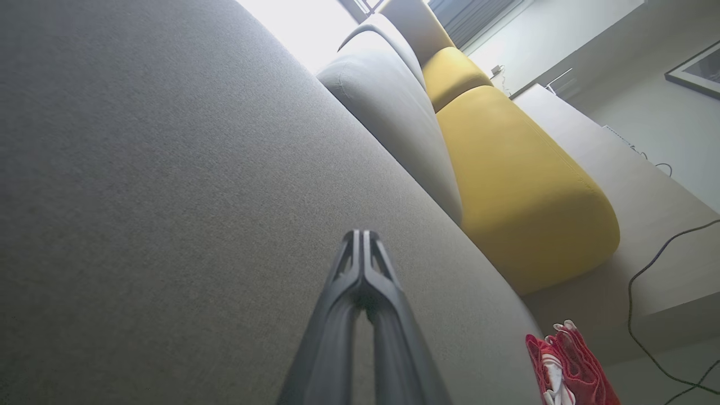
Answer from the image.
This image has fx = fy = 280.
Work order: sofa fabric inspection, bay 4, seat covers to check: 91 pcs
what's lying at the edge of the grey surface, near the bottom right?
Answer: A crumpled red and white cloth is there.
How far from the camera would you say the spot at pixel x=233, y=58 is, in centimeters?
Answer: 29.0 centimeters
In terms of depth, which comes first from the camera: the spot at pixel x=495, y=363 or the garment at x=568, y=365?
Answer: The spot at pixel x=495, y=363
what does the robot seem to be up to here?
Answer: Possibly reaching for the red cloth
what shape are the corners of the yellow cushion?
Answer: The yellow cushion has rounded corners.
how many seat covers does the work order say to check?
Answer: The work order says to check 91 pcs.
